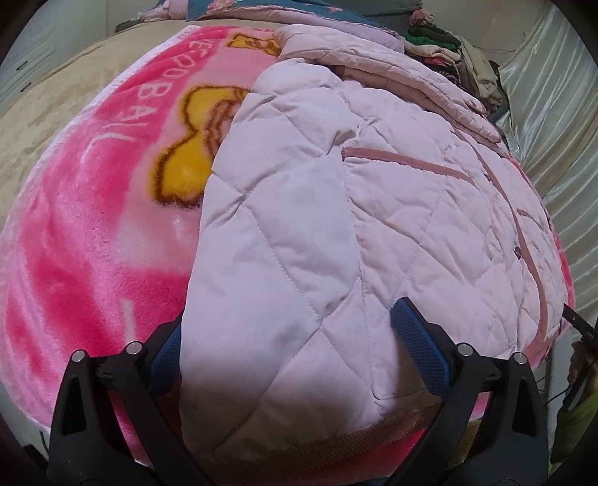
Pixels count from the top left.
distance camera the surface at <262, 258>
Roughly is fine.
About 0.09 m from the camera.
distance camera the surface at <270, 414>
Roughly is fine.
About 0.07 m from the camera.
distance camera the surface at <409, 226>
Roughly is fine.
About 0.13 m from the camera.
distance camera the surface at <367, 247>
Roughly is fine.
About 0.12 m from the camera.
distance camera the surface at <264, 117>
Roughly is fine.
About 0.15 m from the camera.
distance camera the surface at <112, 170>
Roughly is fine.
About 0.11 m from the camera.
